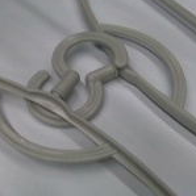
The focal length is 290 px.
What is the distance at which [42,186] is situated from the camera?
0.630 feet

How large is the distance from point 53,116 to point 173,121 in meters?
0.09

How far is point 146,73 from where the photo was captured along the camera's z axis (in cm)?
26.9

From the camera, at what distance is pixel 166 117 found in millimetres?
238

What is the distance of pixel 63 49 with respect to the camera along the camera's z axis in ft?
0.90

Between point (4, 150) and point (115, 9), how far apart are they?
0.669 ft

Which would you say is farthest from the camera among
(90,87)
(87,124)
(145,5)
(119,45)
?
(145,5)

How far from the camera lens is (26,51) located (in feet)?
0.90

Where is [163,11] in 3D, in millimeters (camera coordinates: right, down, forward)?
(70, -95, 331)

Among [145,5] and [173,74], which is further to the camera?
[145,5]

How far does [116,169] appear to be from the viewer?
20.6cm

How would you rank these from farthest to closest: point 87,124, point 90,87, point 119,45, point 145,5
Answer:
point 145,5, point 119,45, point 90,87, point 87,124

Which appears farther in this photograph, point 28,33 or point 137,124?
point 28,33

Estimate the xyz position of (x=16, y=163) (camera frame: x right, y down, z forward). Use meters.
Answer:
(-0.059, 0.048, 0.200)

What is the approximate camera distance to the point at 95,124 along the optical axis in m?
0.23

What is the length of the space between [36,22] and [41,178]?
0.18 metres

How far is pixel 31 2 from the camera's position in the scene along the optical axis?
32.9 cm

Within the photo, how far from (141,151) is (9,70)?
13.6 cm

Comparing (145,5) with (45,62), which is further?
(145,5)

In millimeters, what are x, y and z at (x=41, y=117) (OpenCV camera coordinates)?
(-45, 16, 226)

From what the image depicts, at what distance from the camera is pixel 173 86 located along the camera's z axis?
0.26m

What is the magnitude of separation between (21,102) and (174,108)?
124 millimetres
